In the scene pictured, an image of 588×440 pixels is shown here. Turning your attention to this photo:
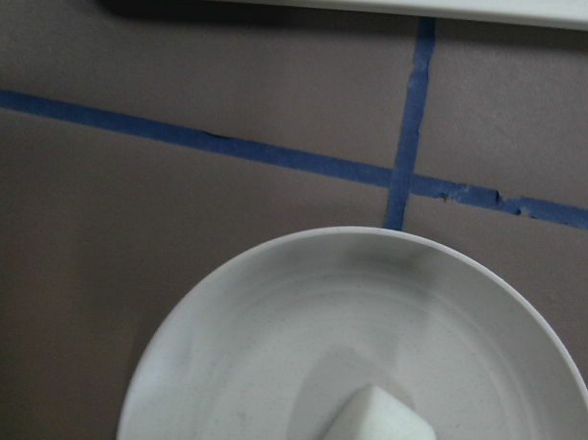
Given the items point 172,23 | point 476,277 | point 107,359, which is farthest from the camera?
point 172,23

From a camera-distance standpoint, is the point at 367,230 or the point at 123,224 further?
the point at 123,224

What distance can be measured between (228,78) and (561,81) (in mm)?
172

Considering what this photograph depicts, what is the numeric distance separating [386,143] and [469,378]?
11.9cm

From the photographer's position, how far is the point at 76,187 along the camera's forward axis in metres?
0.232

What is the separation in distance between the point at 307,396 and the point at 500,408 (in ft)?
0.286

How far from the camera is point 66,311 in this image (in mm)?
223

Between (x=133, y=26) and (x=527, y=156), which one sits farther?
(x=133, y=26)

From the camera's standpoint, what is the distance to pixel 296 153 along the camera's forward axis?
0.751 feet

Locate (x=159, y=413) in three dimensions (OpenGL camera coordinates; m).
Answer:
(-0.059, -0.085, -0.195)

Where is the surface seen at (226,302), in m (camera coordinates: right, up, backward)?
(-0.030, -0.037, -0.201)

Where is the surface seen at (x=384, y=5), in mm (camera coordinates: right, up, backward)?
(47, 113, -234)

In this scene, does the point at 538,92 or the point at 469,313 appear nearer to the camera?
the point at 469,313

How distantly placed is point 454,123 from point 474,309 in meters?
0.094

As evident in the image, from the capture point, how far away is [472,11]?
0.758 feet

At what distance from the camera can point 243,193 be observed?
228mm

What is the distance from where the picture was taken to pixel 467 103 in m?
0.228

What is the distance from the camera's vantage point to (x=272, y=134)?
0.759 ft

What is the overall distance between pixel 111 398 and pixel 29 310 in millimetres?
60

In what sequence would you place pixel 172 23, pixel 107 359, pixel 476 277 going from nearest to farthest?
pixel 476 277 < pixel 107 359 < pixel 172 23

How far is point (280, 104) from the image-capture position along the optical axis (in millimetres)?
234

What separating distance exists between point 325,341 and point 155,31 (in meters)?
0.185

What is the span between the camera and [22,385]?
21.9 cm
